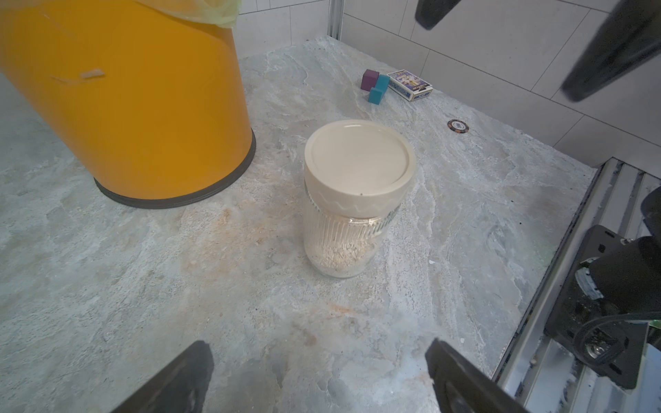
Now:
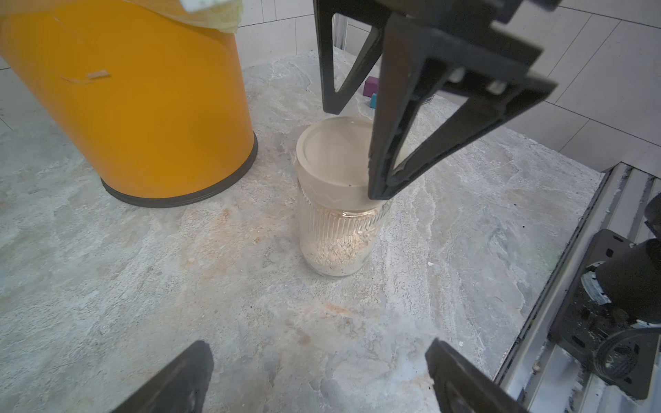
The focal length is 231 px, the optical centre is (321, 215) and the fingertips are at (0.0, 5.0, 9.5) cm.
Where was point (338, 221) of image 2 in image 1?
[345, 226]
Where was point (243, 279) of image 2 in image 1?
[247, 281]
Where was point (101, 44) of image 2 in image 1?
[95, 42]
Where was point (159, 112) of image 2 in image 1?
[157, 112]
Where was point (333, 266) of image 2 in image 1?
[338, 268]
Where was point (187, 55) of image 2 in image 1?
[185, 53]
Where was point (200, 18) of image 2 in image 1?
[198, 13]
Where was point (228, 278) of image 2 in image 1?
[232, 281]
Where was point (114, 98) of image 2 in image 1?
[110, 98]
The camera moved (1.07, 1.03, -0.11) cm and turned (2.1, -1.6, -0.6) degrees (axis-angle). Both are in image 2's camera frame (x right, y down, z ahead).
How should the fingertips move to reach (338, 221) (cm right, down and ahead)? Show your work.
Match in image 1: (345, 226)
Lens distortion: small
Corrected for the turn = (345, 226) rotated by (-2.1, 1.6, 0.6) degrees = (351, 235)
Shift in y = 235 − 221 = 14 px
Pixels from centre = 235 − 215 = 20 px
Depth = (focal length × move down − pixels from centre × move ahead) / shift = (231 × 1.03 − 20 × (-0.11)) / 14 = (237.93 − (-2.2)) / 14 = 240.13 / 14 = 17.2 cm
Right of the camera = (x − centre x) × depth / focal length = (338 − 321) × 17.2 / 231 = 1.3 cm
Down from the camera = (y − centre y) × depth / focal length = (221 − 215) × 17.2 / 231 = 0.4 cm
From the fingertips = (right, down, depth) − fingertips = (1.3, 0.4, 17.2) − (0.0, 5.0, 9.5) = (1.3, -4.6, 7.7) cm
Between the fingers? no
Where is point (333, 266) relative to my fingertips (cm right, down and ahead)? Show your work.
Match in image 1: (338, 268)
Lens distortion: small
Corrected for the turn = (338, 268) rotated by (-2.1, 1.6, 0.6) degrees = (344, 277)
Shift in x = 344 − 333 = 11 px
Pixels from centre = 344 − 321 = 23 px
Depth = (focal length × move right − pixels from centre × move ahead) / shift = (231 × 1.07 − 23 × (-0.11)) / 11 = (247.17 − (-2.53)) / 11 = 249.7 / 11 = 22.7 cm
Right of the camera ≈ 1.2 cm
Down from the camera ≈ 4.6 cm
From the fingertips = (right, down, depth) − fingertips = (1.2, 4.6, 22.7) − (0.0, 5.0, 9.5) = (1.2, -0.4, 13.2) cm
Between the fingers? no
